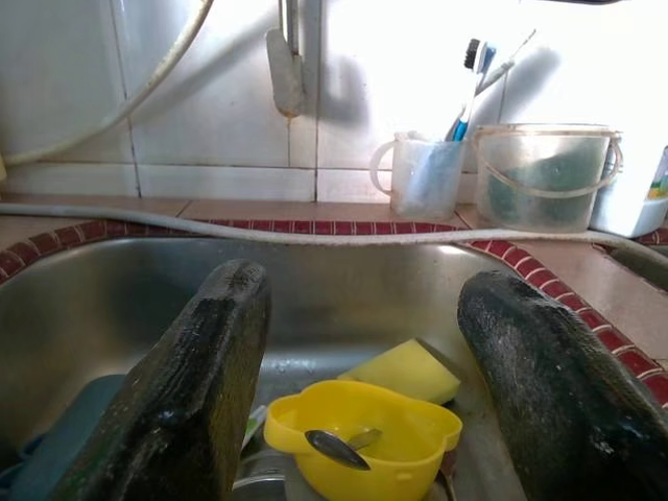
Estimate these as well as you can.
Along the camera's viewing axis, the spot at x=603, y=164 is 0.379 metres out.
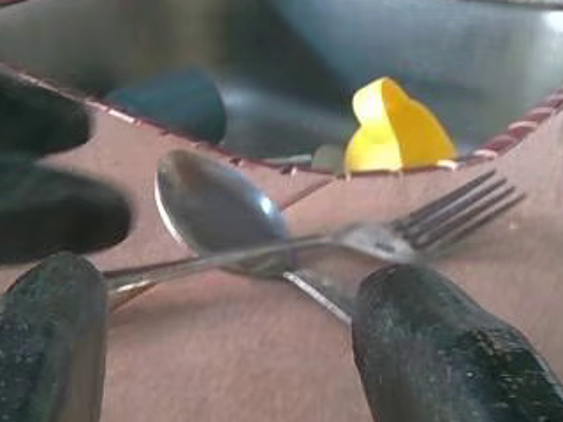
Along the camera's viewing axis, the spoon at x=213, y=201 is 0.225 metres out.
